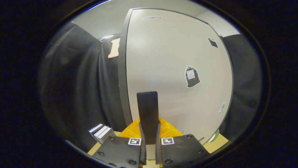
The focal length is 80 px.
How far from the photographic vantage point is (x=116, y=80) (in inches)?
29.55

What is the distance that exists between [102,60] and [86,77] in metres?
0.316

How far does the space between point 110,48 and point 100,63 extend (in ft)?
0.857

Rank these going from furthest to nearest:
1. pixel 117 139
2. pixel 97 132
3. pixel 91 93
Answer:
pixel 91 93 > pixel 97 132 > pixel 117 139

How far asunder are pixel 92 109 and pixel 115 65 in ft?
2.138

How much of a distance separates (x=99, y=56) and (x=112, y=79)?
0.462 m

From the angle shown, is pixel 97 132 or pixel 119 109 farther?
pixel 119 109

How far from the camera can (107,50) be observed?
29.58 inches

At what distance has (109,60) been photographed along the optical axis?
0.751 meters

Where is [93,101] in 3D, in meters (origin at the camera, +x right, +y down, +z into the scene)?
(-0.661, 0.196, 0.688)

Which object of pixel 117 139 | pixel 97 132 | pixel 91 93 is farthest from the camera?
pixel 91 93

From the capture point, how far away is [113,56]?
2.441 feet

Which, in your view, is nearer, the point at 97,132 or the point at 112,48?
the point at 97,132

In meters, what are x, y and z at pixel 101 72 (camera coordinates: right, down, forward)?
(-0.586, -0.193, 0.761)

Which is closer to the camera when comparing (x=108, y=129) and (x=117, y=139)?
(x=117, y=139)

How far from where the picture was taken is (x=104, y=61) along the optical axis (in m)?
0.750

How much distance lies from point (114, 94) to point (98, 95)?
9.21 inches

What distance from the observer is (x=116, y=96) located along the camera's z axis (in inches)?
29.53

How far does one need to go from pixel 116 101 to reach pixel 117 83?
0.695 ft

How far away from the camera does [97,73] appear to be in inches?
30.29

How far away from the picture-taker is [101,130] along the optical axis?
1.235 feet

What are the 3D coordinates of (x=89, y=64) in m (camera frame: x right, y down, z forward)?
(-0.726, -0.310, 0.638)

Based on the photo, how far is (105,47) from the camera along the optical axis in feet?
2.469
